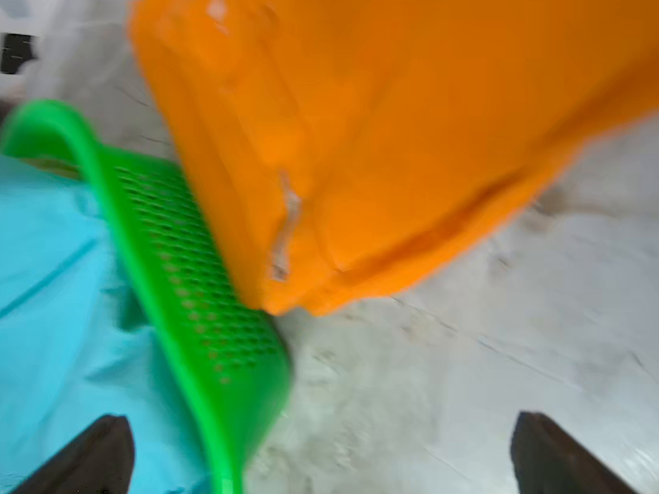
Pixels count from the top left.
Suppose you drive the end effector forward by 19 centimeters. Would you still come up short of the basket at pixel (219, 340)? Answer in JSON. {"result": false}
